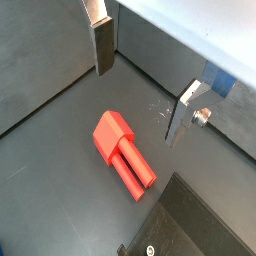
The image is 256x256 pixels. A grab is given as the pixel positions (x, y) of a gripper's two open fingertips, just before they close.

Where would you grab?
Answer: [[99, 162], [141, 149]]

